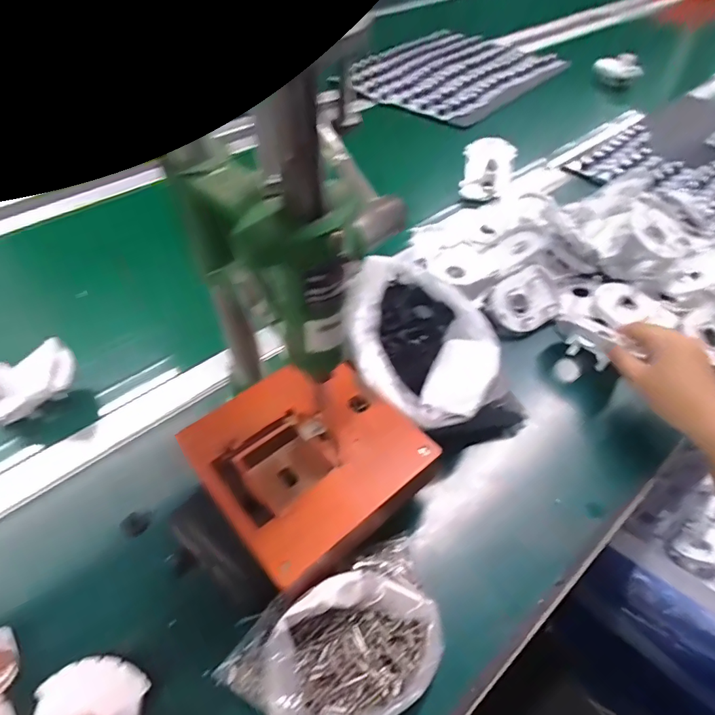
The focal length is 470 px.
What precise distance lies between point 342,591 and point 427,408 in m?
0.155

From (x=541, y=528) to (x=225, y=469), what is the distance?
0.265 m

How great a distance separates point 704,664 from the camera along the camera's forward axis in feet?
1.614

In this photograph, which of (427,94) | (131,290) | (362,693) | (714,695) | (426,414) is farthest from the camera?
(427,94)

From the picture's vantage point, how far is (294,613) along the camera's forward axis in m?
0.314

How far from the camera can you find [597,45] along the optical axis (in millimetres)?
984

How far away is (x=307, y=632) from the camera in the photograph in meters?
0.336

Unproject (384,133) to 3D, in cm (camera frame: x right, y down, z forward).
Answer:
(5.2, -43.6, 91.9)

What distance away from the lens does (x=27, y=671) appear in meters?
0.326

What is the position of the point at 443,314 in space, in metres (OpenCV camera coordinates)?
(0.091, -0.045, 0.500)

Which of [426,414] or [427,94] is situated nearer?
[426,414]

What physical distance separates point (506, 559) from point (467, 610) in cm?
5.2

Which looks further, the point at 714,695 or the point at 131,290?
the point at 131,290

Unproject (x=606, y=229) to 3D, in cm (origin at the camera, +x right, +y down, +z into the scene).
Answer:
(28.2, -14.5, 53.5)

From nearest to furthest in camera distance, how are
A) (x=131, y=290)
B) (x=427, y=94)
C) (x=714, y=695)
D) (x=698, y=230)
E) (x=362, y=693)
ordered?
1. (x=362, y=693)
2. (x=714, y=695)
3. (x=698, y=230)
4. (x=131, y=290)
5. (x=427, y=94)

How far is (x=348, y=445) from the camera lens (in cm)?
37.2

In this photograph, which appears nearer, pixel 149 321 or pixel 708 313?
pixel 708 313

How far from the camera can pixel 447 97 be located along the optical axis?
0.922 meters

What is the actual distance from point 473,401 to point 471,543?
119 millimetres

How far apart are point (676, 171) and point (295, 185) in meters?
0.764

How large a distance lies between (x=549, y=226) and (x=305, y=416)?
0.379 metres

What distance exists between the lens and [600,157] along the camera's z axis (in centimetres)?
77.4

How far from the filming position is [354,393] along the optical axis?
0.402 m
